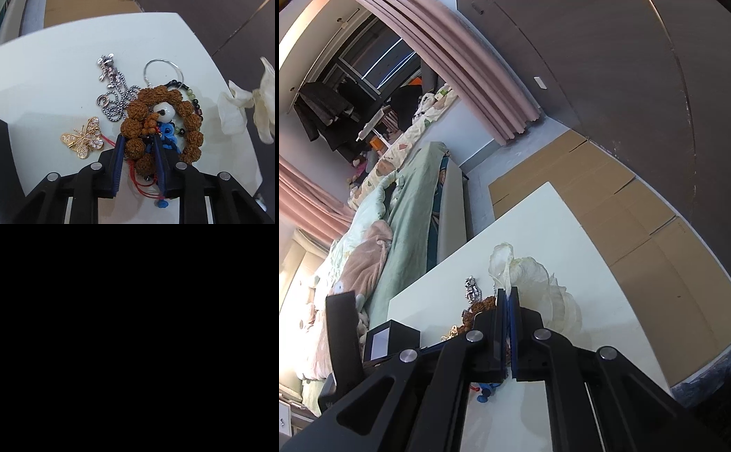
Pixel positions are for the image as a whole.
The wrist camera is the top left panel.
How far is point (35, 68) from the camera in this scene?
0.443ft

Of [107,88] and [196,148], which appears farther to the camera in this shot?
[107,88]

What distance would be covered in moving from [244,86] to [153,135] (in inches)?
21.61

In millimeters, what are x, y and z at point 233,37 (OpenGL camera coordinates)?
(379, 285, -425)

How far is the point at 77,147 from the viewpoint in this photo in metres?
0.127

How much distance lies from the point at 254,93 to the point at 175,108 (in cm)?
8.7

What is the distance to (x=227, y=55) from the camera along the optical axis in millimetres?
485

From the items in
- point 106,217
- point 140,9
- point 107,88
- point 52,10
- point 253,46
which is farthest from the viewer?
point 140,9

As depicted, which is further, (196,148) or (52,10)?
(52,10)

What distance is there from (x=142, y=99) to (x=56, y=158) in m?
0.101

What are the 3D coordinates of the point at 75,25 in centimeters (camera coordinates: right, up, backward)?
(-9.0, 12.2, -16.7)

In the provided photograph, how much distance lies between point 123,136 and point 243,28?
0.578 m

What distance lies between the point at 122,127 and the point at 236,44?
1.870 feet

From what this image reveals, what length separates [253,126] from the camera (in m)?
0.458

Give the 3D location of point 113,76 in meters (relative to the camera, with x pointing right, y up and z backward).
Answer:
(-0.027, 0.040, -0.157)

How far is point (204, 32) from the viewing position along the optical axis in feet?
1.757

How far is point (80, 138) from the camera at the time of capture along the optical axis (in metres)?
0.130

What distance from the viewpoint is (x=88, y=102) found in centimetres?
14.4

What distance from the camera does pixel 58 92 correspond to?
0.137 meters

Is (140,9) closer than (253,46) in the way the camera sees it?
No

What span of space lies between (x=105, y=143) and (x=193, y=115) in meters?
0.093

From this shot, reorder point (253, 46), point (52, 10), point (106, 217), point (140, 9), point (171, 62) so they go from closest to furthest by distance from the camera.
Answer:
point (106, 217) → point (171, 62) → point (253, 46) → point (52, 10) → point (140, 9)

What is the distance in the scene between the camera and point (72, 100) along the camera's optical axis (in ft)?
0.456
